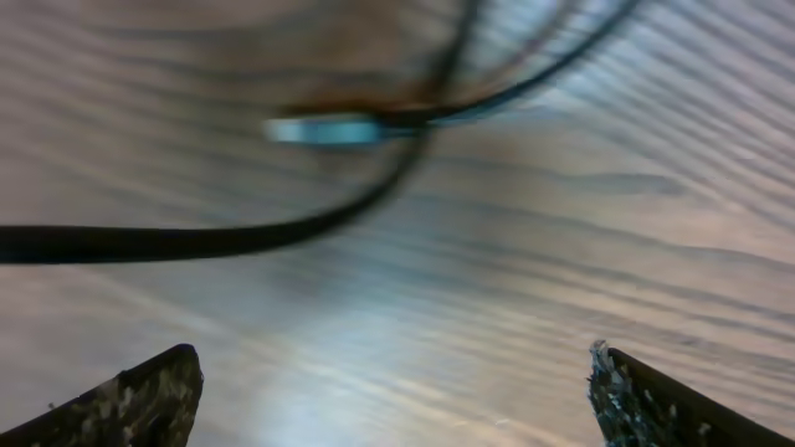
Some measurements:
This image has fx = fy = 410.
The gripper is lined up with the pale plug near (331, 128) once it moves 0.02 m to the left and 0.05 m up.
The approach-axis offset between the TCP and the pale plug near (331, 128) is 0.05 m.
